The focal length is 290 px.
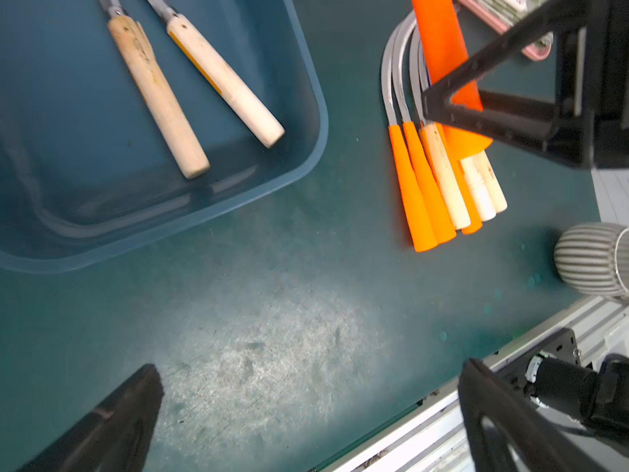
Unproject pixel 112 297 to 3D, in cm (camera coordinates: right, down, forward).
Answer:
(-16.9, 4.8, 23.2)

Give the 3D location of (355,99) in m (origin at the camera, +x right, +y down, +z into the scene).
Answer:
(0.048, -0.151, 0.336)

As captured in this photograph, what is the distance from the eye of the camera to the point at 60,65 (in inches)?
8.54

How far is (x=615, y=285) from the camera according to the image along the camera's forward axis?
41.8 centimetres

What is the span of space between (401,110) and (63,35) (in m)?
0.342

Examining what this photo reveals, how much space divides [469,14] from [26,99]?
0.537m

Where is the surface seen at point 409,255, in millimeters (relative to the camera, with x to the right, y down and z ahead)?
(118, 22, 363)

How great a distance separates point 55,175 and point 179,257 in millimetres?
111

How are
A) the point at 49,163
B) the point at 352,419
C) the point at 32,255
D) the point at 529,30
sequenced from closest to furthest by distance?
the point at 529,30 < the point at 32,255 < the point at 49,163 < the point at 352,419

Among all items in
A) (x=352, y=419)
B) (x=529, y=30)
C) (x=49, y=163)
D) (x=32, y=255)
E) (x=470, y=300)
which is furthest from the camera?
(x=470, y=300)

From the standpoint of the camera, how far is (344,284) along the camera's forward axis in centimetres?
32.4

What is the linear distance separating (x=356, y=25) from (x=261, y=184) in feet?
0.830

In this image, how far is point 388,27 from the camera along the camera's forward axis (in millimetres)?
358

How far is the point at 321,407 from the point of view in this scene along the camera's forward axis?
1.014 feet

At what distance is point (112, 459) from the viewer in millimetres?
68

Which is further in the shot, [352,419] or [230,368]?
[352,419]

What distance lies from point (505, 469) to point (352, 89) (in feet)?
1.103

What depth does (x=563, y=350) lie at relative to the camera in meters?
0.466

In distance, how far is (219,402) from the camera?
267 millimetres

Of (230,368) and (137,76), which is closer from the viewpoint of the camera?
(137,76)

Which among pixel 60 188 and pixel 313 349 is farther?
pixel 313 349

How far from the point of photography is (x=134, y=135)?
0.782ft

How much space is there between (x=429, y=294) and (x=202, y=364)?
0.907 ft
